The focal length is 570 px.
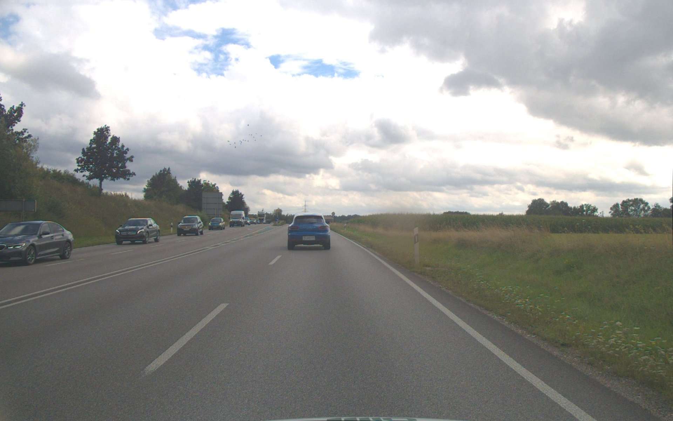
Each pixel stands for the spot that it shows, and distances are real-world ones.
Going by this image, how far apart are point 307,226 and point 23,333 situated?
16891mm

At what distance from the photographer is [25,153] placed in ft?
115

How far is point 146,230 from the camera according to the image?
34585 millimetres

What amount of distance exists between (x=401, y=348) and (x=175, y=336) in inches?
111

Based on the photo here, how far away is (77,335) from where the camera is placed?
7.26 m

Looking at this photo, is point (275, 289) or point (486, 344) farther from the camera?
point (275, 289)

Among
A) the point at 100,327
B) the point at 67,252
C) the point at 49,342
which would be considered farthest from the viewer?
the point at 67,252

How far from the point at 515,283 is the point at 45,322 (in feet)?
29.6

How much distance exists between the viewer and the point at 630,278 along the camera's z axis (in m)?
10.2

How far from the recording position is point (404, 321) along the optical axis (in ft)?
25.9

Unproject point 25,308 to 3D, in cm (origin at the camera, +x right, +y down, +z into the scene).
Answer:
(-534, 163, 953)

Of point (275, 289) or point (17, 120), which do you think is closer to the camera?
point (275, 289)

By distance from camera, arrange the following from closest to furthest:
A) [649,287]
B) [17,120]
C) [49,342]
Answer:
1. [49,342]
2. [649,287]
3. [17,120]

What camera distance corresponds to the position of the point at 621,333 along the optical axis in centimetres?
673

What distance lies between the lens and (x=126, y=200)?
64.0 meters

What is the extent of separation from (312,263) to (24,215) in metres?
25.3

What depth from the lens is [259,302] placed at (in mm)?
9638

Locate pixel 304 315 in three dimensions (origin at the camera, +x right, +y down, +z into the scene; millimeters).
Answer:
(-564, 1531, 8383)

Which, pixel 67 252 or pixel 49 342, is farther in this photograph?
pixel 67 252

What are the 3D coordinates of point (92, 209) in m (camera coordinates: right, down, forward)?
(-21.64, 0.21, 49.02)

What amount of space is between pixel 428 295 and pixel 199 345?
16.1 feet

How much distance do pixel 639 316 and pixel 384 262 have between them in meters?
9.56

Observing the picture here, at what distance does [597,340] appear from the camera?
6.50 meters
